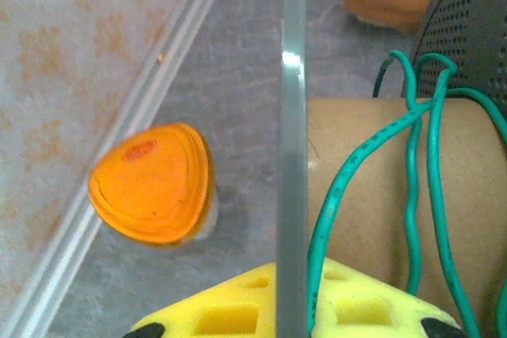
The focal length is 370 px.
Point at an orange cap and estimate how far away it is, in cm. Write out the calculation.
Location: (152, 182)
Endpoints: (89, 192), (214, 180)
Span in pixels = sqrt((214 - 89)**2 + (192 - 180)**2) = 126 px
Physical span ~ 9.2 cm
Depth = focal length * physical span / span in pixels = 370 * 9.2 / 126 = 27.0 cm
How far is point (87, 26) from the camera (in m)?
0.40
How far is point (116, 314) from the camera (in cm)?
34.3
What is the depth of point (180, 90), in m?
0.44
